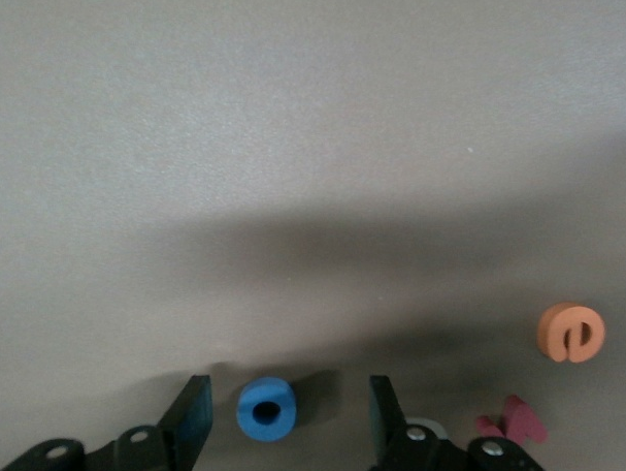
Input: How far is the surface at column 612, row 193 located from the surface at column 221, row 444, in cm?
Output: 20.1 cm.
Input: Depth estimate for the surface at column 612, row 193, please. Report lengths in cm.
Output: 17.0 cm.
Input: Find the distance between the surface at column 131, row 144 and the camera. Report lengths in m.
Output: 0.155 m.
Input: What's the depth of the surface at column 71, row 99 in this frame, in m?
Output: 0.152 m.
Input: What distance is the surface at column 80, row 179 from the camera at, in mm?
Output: 155 mm.
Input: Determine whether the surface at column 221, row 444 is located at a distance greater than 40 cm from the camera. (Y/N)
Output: N.
